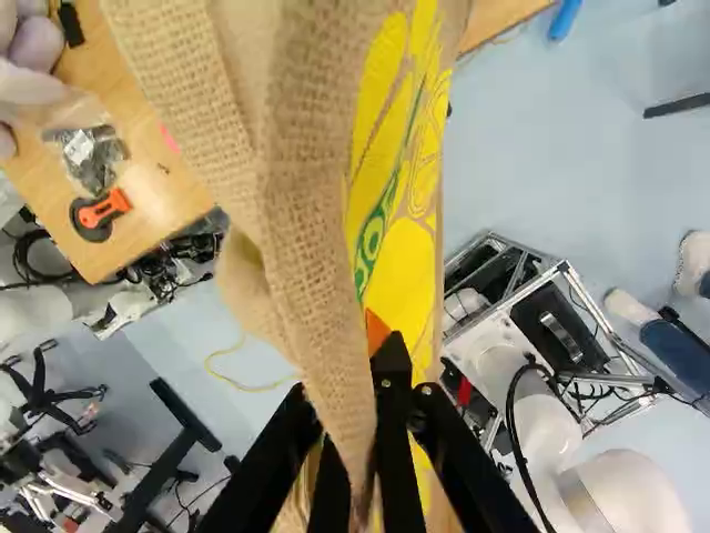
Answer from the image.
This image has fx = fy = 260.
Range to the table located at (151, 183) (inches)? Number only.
18.8

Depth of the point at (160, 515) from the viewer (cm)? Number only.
191.0

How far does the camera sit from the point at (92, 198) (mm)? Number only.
484

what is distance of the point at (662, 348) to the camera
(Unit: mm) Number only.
958

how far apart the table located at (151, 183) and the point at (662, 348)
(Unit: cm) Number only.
164.3

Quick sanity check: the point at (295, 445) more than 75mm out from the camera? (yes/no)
Yes

